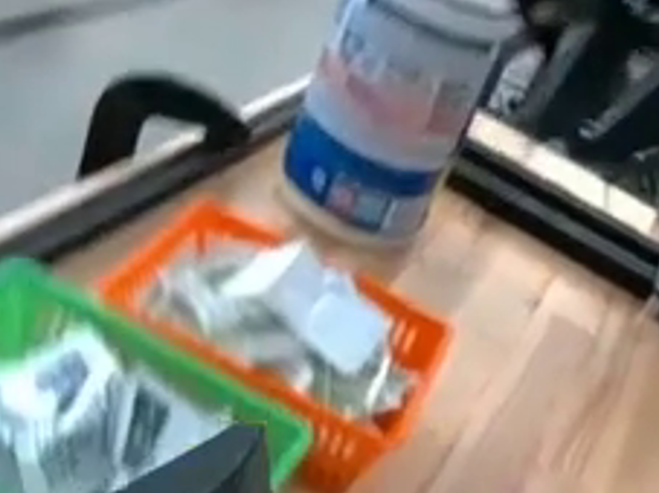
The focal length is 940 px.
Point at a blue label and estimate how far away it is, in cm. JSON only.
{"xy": [361, 181], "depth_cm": 60.4}
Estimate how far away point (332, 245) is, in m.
0.627
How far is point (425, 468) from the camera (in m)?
0.497
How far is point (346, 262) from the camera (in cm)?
62.0
